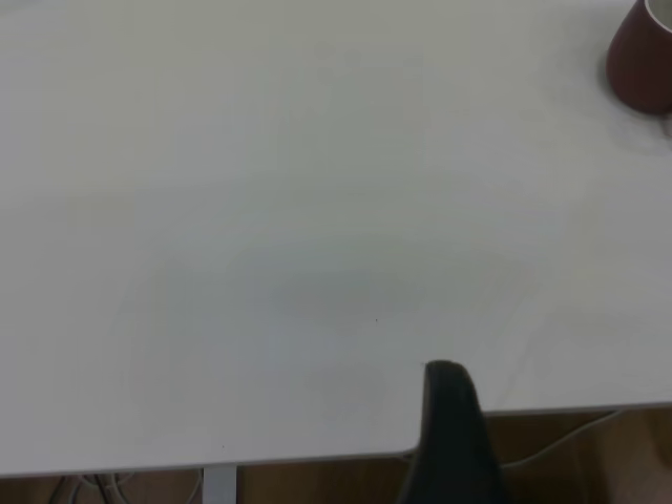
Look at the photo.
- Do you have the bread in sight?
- no
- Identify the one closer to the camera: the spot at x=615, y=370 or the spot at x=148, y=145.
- the spot at x=615, y=370
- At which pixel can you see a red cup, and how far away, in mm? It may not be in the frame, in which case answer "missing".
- x=643, y=58, 518 millimetres
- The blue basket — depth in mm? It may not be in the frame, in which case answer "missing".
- missing
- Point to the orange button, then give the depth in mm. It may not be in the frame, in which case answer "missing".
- missing
